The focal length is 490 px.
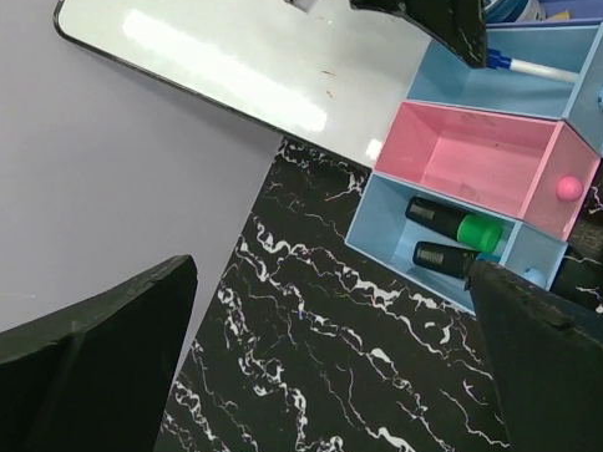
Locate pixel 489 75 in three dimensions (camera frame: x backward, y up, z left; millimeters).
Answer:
(-468, 151, -188)

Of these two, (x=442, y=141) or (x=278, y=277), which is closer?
(x=442, y=141)

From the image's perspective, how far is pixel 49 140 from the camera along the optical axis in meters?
0.584

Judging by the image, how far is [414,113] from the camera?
46.3 cm

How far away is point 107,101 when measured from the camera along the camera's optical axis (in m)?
0.603

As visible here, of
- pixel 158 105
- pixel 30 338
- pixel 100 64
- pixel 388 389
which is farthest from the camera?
pixel 158 105

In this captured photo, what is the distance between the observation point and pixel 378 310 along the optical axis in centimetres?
50.1

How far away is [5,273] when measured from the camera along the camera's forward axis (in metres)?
0.606

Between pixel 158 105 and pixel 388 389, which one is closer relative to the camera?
pixel 388 389

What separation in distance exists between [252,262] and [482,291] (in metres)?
0.583

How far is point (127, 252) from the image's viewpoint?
674 millimetres

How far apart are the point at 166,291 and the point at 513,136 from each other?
1.180 ft

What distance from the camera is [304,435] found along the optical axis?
532 millimetres

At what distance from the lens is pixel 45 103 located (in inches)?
22.47

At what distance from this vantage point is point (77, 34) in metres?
0.546

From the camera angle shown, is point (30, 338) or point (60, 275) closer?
point (30, 338)

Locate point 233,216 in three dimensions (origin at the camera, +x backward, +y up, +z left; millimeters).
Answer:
(-740, 15, 100)

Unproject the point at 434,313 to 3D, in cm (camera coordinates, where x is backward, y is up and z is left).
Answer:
(-44.8, -8.1, -12.4)

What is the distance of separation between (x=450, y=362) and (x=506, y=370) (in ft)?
1.070

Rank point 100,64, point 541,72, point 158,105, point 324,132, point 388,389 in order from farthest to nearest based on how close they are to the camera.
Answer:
1. point 158,105
2. point 100,64
3. point 324,132
4. point 388,389
5. point 541,72

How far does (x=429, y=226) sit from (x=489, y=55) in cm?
16.4

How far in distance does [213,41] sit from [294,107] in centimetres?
11.6

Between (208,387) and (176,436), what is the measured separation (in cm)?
9.8
